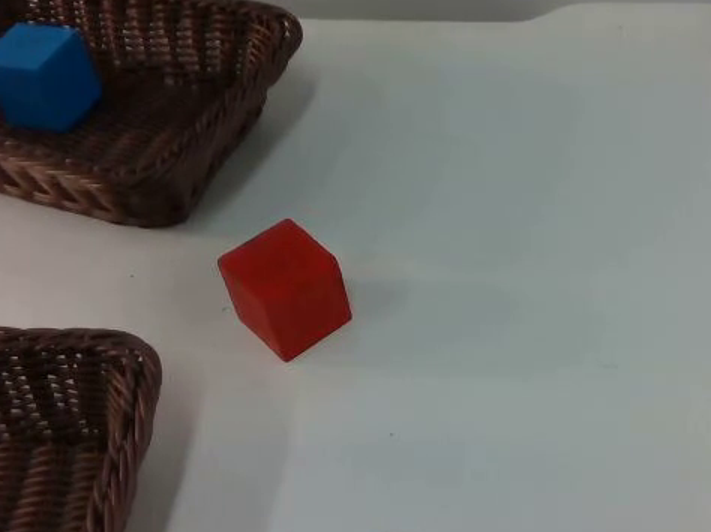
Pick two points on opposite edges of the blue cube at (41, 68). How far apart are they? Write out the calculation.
Actual size ≈ 6.8 cm
Edge pixels: (41, 26), (41, 128)
Size in the image = 128 − 26 = 102 px
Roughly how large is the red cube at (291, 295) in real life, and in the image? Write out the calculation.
Actual size ≈ 6.7 cm
Edge pixels: (257, 235), (317, 340)
Size in the image = √((317 − 257)² + (340 − 235)²) = 121 px
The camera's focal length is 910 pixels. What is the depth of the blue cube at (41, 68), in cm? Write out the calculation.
Distance from the camera = focal length × actual size / size in the image = 910 × 6.8 / 102 = 60.7 cm
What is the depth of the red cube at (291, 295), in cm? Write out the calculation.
Distance from the camera = focal length × actual size / size in the image = 910 × 6.7 / 121 = 50.4 cm
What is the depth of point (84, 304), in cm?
54.9
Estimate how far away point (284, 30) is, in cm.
60.7
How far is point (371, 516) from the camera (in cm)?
44.1
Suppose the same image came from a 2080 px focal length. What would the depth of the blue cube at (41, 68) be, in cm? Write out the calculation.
Distance from the camera = focal length × actual size / size in the image = 2080 × 6.8 / 102 = 138.7 cm
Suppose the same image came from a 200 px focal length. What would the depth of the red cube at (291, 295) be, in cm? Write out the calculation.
Distance from the camera = focal length × actual size / size in the image = 200 × 6.7 / 121 = 11.1 cm
